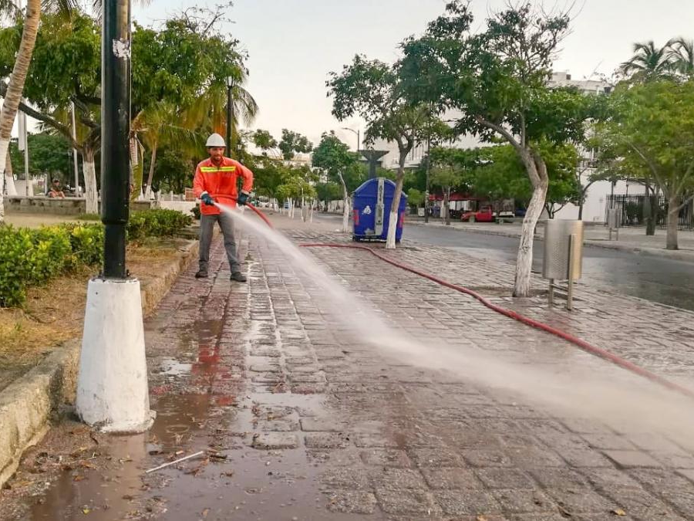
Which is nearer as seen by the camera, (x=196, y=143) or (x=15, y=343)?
(x=15, y=343)

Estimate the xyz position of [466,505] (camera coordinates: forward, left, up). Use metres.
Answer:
(3.10, -0.51, -1.05)

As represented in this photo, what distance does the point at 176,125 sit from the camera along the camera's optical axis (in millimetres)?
28725

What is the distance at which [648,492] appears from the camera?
3310 mm

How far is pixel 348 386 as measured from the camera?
16.5 feet

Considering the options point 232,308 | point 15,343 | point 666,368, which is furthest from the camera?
point 232,308

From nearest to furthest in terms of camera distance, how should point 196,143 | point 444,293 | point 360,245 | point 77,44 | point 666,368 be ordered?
point 666,368, point 444,293, point 77,44, point 360,245, point 196,143

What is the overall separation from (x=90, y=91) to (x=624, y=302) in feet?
49.0

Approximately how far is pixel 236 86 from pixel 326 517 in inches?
1169

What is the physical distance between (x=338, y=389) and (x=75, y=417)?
172 centimetres

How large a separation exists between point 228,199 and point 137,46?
896 cm

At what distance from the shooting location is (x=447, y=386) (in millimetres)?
5107

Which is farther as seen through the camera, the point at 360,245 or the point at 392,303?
the point at 360,245

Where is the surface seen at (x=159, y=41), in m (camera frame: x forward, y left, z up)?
(17.59, 4.54, 5.30)

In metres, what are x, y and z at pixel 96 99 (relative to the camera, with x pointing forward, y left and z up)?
(18.94, 6.54, 4.20)

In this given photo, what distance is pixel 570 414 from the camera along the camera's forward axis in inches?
177

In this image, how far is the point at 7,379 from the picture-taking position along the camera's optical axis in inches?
157

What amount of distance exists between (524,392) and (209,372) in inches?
88.8

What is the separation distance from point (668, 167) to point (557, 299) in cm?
1604

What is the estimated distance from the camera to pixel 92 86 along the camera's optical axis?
18.6 meters

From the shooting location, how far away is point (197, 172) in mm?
10249

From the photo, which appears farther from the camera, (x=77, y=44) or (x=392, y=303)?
(x=77, y=44)

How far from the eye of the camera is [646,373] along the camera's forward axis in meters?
5.64
